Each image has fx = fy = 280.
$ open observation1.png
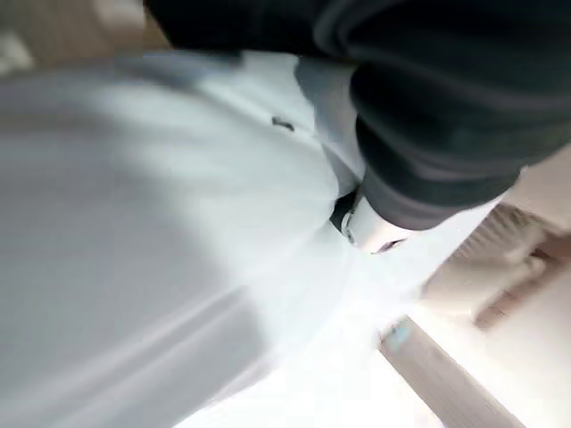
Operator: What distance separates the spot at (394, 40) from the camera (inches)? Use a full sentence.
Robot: The camera's distance to the spot at (394, 40) comes out to 2.8 inches.
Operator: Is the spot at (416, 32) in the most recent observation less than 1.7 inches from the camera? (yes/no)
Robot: no
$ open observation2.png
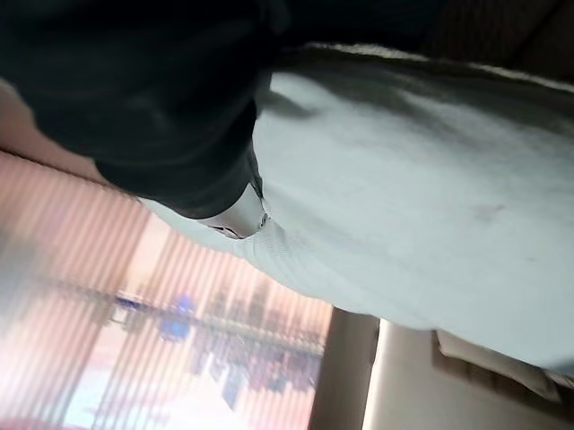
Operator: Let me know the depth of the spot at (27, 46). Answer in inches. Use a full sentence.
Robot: Seen from the camera, the spot at (27, 46) lies at a depth of 3.6 inches.
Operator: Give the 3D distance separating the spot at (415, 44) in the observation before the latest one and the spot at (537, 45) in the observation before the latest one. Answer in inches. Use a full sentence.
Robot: A straight line from the spot at (415, 44) in the observation before the latest one to the spot at (537, 45) in the observation before the latest one would be 1.8 inches long.
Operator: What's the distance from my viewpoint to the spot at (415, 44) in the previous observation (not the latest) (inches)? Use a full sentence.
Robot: The spot at (415, 44) in the previous observation (not the latest) lies at roughly 2.8 inches from the camera.
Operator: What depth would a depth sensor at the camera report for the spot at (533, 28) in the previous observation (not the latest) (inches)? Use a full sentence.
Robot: The depth of the spot at (533, 28) in the previous observation (not the latest) is 3.0 inches.
